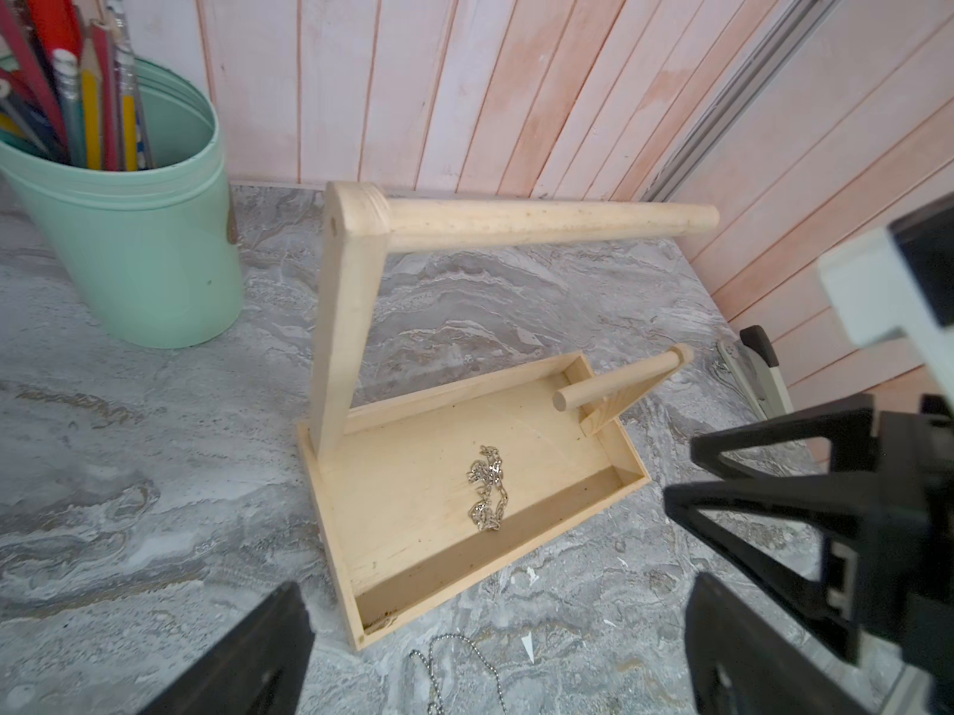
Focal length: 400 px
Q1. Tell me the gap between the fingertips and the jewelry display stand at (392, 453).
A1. 0.267 m.

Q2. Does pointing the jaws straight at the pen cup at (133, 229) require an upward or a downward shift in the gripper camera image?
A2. Up.

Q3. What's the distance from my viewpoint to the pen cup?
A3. 0.228 m.

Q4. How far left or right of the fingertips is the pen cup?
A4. 0.206 m left.

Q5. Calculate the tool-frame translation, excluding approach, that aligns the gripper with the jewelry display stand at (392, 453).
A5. 0.089 m left, 0.132 m down.

